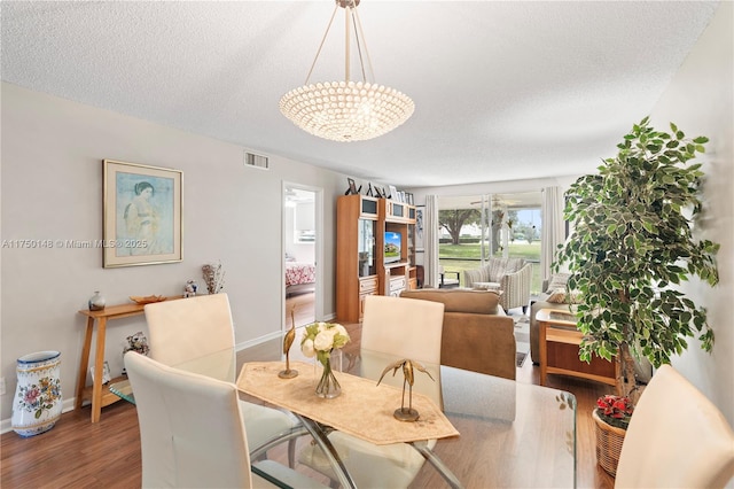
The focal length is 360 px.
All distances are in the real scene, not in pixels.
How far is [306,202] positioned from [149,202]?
6391 mm

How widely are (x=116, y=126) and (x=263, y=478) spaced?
304 cm

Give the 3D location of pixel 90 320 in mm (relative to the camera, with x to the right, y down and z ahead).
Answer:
(-2155, 593, 2771)

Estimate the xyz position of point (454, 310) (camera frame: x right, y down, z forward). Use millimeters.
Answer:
(713, 536, 2895)

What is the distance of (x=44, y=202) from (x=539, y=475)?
3.44 metres

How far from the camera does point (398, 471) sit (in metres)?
1.39

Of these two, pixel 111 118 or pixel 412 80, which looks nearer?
pixel 412 80

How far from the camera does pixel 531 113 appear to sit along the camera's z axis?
9.87ft

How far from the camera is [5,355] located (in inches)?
95.8

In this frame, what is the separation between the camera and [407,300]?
7.27ft

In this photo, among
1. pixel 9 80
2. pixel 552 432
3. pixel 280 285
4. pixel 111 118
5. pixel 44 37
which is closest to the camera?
pixel 552 432

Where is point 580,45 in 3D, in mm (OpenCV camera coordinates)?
(1167, -1086, 1943)

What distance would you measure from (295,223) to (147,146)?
6429 millimetres

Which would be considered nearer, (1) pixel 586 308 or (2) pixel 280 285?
(1) pixel 586 308

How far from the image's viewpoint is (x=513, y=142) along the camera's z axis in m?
3.93

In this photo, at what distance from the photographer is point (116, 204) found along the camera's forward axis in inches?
117

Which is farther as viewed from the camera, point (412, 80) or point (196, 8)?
point (412, 80)

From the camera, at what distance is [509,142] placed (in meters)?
3.93

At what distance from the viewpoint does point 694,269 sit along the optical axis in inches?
66.2

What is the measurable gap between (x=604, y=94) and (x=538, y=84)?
600 mm

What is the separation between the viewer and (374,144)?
3971 mm

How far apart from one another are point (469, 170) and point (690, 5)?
3974 mm

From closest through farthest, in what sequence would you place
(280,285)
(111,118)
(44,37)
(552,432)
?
(552,432), (44,37), (111,118), (280,285)
